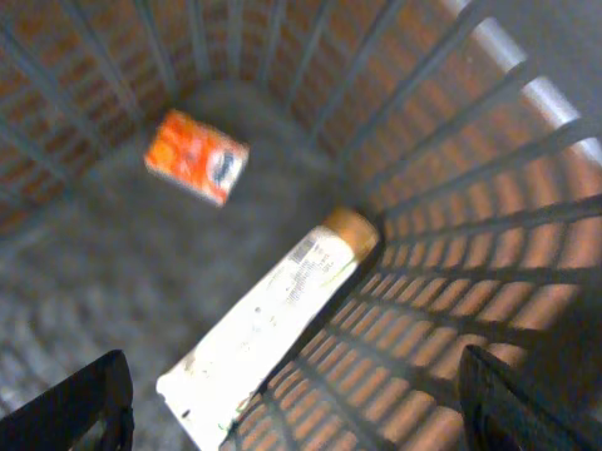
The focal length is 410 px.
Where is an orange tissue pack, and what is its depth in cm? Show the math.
Pixel: (193, 155)
Endpoints: (156, 137), (238, 178)
Size in the image = √((238 − 156)² + (178 − 137)²) = 92 px
Physical size ≈ 7.6 cm
Distance = focal length × physical size ÷ size in the image = 410 × 7.6 ÷ 92 = 33.9 cm
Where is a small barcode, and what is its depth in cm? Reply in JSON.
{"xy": [302, 249], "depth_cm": 33.0}
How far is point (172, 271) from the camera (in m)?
0.35
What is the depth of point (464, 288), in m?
0.23
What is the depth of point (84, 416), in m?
0.07
